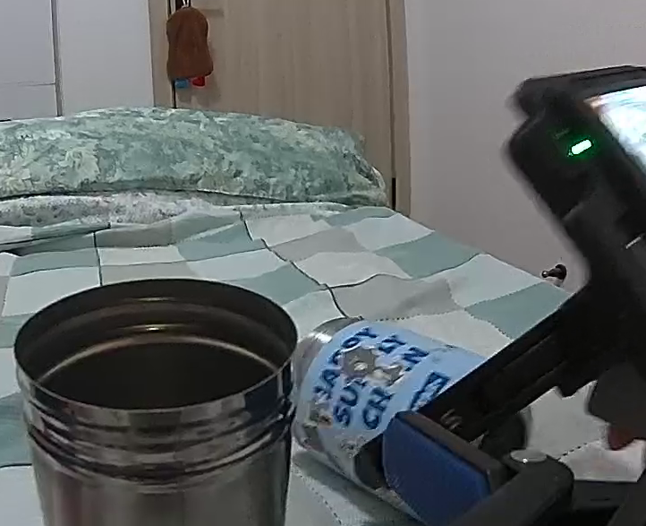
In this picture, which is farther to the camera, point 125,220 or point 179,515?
point 125,220

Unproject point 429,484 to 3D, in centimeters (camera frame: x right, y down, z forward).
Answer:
(2.2, 4.3, 12.6)

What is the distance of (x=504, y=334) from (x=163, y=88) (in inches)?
69.77

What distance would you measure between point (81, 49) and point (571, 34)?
1447 mm

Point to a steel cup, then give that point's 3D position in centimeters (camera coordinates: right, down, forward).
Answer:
(157, 443), at (-3.1, 3.4, 12.1)

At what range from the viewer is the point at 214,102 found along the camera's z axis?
2.109m

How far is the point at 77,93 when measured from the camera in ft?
6.309

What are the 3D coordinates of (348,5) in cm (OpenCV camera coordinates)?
(11.6, -88.9, 222.3)

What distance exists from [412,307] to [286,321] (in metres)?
0.405

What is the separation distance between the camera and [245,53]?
2.114m

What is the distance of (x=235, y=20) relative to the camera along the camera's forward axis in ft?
6.805

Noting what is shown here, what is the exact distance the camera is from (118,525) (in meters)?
0.125

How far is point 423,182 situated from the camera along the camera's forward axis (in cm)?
242.9

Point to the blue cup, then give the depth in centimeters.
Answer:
(371,380), 31.0 centimeters

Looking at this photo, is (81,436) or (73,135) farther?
(73,135)

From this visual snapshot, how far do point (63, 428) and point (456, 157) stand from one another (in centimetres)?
220.9

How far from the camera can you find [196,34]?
2.008 m

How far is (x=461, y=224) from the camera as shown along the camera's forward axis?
2.266 meters

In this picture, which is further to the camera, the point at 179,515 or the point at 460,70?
the point at 460,70
